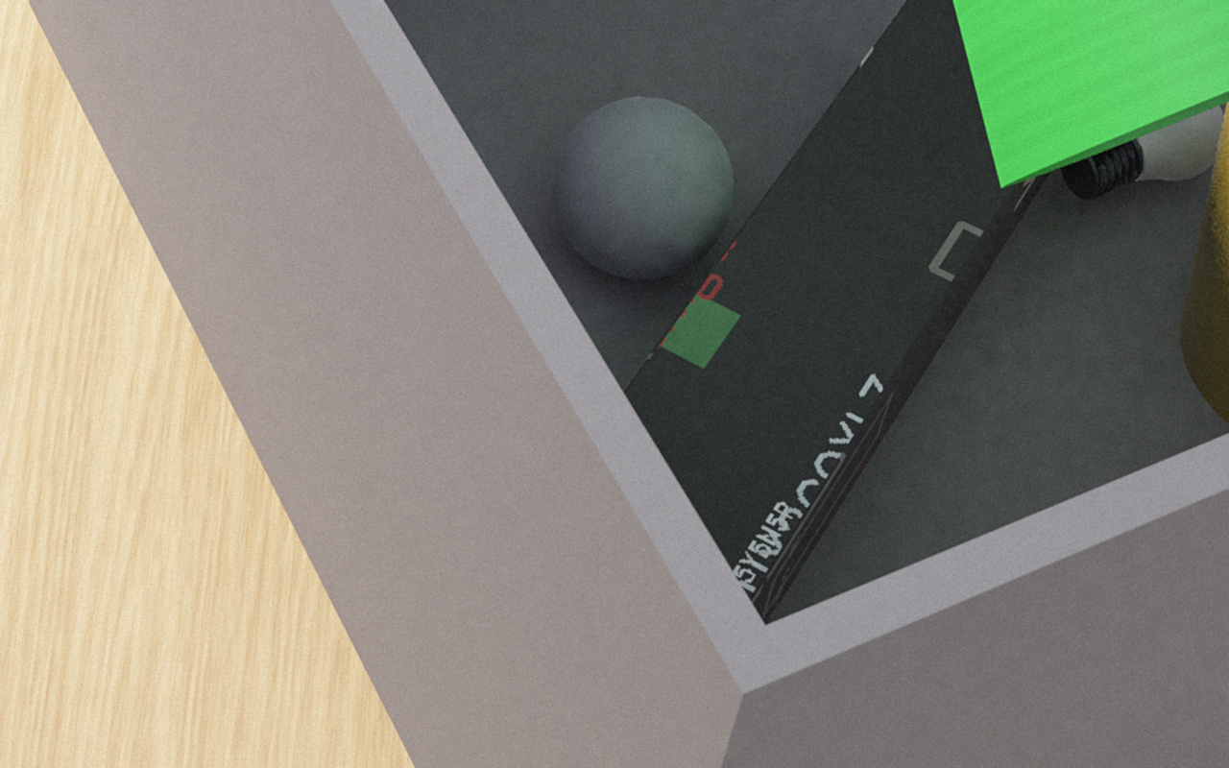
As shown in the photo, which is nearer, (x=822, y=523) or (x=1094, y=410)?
(x=822, y=523)

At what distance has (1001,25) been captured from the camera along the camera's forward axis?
41.2cm

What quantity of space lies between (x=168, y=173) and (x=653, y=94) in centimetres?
13.0

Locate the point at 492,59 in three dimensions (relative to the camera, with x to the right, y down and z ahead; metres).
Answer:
(-0.029, -0.077, 0.567)

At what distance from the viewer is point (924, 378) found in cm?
52.5

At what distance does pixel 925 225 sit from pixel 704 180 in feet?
0.156

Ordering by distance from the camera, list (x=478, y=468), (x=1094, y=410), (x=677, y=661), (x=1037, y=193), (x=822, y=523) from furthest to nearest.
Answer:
(x=1037, y=193) → (x=1094, y=410) → (x=822, y=523) → (x=478, y=468) → (x=677, y=661)

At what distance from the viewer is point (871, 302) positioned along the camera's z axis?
1.614 ft

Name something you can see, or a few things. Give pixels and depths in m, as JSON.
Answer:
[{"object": "ball", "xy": [642, 188], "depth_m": 0.503}]

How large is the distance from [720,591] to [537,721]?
87mm

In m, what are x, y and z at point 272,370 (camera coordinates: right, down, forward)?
(-0.066, -0.003, 0.460)

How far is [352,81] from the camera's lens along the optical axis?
348 mm

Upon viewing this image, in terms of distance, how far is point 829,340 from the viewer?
485mm

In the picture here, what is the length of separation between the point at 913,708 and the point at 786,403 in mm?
161

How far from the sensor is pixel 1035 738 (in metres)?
0.355

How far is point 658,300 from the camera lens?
53.0cm

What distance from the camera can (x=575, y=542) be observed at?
1.065 ft

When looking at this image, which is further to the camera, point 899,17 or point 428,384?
point 899,17
